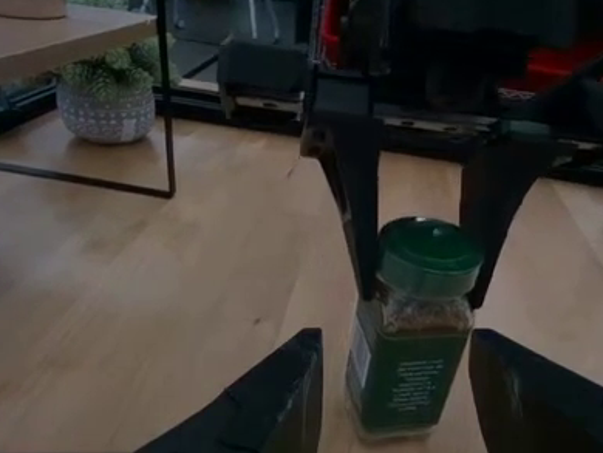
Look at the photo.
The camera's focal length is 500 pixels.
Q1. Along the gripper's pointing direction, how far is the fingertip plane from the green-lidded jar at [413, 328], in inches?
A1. about 3.2 in

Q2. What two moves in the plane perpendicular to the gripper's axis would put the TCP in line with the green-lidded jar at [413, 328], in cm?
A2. 1.4 cm right, 3.5 cm down

